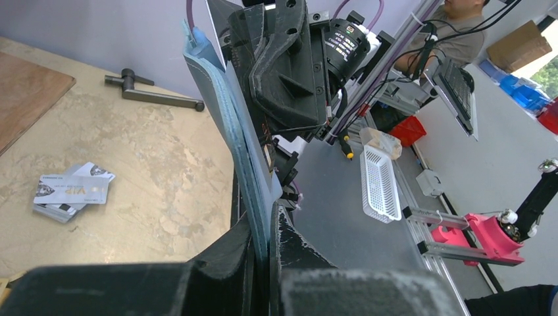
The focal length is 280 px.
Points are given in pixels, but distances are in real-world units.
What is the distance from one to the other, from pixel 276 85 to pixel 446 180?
2.944m

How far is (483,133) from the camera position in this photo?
8.050 feet

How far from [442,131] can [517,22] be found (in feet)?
3.550

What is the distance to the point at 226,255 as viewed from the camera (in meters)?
0.080

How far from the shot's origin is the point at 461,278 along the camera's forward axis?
6.557ft

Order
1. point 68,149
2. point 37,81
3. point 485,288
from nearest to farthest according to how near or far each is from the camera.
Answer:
point 68,149, point 37,81, point 485,288

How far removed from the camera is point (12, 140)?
48.6cm

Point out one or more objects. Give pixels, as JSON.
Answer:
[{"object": "card holder", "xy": [228, 125]}]

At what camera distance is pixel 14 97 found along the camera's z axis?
535mm

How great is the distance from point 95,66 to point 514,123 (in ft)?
9.187

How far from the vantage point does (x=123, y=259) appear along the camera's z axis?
0.449 metres

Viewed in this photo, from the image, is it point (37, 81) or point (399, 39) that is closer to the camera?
point (37, 81)

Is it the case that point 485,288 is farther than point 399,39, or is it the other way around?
point 485,288

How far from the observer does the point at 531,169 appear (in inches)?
81.22

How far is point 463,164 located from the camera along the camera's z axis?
100.25 inches

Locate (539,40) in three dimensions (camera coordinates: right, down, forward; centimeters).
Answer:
(208.7, -97.8, 228.6)

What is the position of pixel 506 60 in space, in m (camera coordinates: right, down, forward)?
(1.977, -0.888, 2.478)

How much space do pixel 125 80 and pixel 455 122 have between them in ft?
9.540
